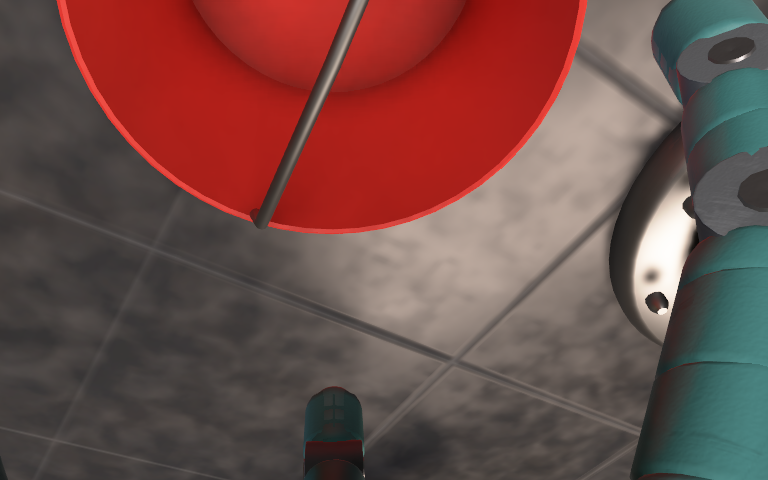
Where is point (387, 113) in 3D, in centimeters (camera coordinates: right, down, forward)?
(0.2, -7.8, 35.5)

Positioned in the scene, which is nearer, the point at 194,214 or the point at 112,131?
the point at 112,131

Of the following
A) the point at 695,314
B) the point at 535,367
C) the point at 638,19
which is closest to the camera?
the point at 695,314

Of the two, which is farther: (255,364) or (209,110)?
(255,364)

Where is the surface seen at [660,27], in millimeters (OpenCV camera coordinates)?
(53, -41, 111)

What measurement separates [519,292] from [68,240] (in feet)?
1.24

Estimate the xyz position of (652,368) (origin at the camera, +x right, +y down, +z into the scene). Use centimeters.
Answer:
(28.5, 13.6, 61.1)

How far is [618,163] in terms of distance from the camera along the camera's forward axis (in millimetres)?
442

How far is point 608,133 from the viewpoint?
1.394 ft

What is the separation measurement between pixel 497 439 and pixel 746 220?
656 mm

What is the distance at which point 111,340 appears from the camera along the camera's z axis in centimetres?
52.1

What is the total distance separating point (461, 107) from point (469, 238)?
7.13 inches

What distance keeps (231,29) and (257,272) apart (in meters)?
0.20

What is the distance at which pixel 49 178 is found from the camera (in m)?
0.41

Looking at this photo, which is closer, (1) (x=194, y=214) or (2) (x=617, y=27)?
(2) (x=617, y=27)

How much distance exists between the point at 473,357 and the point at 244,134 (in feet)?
1.16

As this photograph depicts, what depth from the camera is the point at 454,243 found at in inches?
18.90

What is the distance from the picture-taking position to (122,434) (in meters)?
0.61

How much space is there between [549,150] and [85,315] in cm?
41.0

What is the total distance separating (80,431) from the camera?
23.71 inches

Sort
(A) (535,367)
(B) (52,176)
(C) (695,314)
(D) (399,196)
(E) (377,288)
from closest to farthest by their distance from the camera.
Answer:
(C) (695,314), (D) (399,196), (B) (52,176), (E) (377,288), (A) (535,367)

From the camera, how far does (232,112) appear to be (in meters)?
0.32

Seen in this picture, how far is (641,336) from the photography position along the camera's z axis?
576 mm
